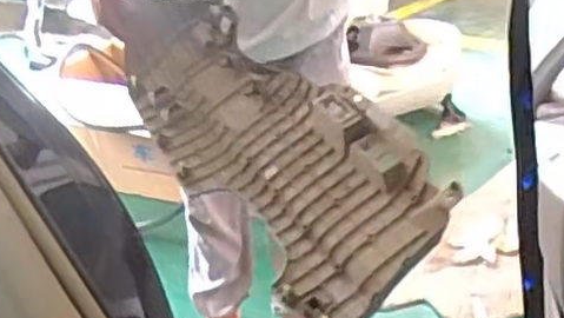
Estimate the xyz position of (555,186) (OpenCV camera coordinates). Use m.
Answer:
(0.239, 0.024, 0.707)

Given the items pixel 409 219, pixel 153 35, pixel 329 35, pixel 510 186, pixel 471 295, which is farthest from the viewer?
pixel 510 186

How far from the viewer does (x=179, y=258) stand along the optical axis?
200.4 cm

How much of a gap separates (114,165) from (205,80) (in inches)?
41.10

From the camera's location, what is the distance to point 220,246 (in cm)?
158.4

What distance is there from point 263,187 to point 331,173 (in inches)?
3.64

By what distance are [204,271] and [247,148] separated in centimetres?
56.5

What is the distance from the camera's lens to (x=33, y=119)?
1.056 meters

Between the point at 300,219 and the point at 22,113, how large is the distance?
1.273 ft

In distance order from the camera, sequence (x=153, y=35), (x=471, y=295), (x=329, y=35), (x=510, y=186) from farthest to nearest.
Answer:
(x=510, y=186)
(x=471, y=295)
(x=329, y=35)
(x=153, y=35)

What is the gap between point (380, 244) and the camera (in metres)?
0.967

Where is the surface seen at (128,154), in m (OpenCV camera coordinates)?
(-0.401, -0.011, 2.111)

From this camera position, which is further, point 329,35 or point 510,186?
point 510,186

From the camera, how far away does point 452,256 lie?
1.896 meters

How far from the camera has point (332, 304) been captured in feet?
3.100

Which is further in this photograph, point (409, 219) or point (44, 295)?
point (409, 219)

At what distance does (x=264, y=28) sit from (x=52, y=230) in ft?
1.722

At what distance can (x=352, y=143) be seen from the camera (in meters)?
1.032

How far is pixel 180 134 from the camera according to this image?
3.813 feet

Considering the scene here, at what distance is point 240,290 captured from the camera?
165.6 centimetres

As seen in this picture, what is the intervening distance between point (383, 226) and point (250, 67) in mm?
316

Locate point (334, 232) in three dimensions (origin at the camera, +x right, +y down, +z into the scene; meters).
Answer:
(0.065, 0.091, 0.997)

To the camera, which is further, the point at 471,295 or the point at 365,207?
the point at 471,295
